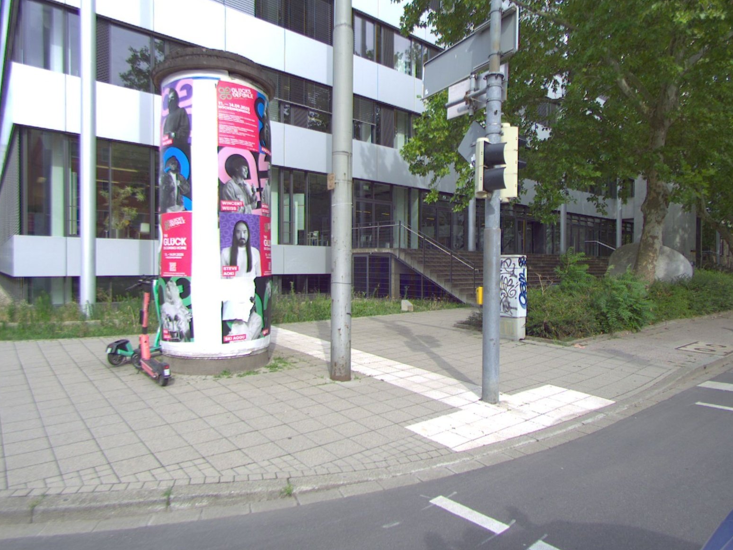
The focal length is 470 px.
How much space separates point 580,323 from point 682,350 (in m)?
1.72

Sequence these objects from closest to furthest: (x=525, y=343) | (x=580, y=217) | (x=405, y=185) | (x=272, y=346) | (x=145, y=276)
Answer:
(x=145, y=276) < (x=272, y=346) < (x=525, y=343) < (x=405, y=185) < (x=580, y=217)

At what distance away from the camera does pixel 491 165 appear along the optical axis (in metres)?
5.16

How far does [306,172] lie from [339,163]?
18294mm

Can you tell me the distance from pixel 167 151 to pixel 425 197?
6.60m

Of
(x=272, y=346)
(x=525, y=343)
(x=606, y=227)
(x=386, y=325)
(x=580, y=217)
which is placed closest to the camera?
(x=272, y=346)

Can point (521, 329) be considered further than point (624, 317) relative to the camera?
No

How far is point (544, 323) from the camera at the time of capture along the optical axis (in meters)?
9.04

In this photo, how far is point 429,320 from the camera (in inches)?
446

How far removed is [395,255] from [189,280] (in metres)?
12.8

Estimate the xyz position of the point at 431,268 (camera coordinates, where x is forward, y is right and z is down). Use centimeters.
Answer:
(1662, 230, -22)

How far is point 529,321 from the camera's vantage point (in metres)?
9.14

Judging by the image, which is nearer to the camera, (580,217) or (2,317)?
(2,317)

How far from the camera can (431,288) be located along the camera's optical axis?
82.5 ft

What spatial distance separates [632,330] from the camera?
10192 mm

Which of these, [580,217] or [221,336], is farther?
[580,217]

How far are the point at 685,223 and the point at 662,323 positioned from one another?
30633 mm

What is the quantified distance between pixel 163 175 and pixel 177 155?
1.39 ft

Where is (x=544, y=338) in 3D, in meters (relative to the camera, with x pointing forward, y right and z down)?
(8.92, 3.42, 1.17)

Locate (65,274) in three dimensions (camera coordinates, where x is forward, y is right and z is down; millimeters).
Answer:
(14533, -9178, -14)

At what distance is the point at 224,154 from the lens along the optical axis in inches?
242

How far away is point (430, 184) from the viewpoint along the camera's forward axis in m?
12.7

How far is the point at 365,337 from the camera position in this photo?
896 cm
